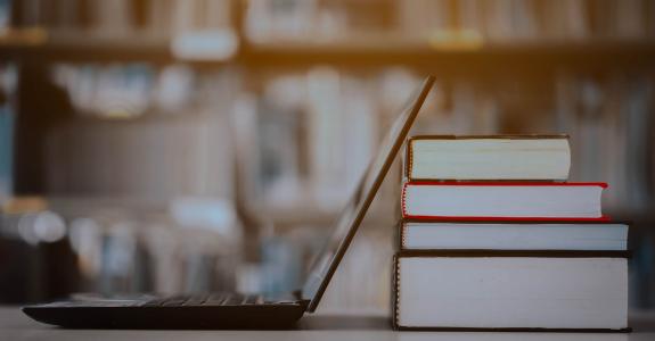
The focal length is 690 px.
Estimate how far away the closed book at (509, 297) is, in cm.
70.0
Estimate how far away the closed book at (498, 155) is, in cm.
72.9
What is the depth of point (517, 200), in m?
0.718
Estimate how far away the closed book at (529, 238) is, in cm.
70.5
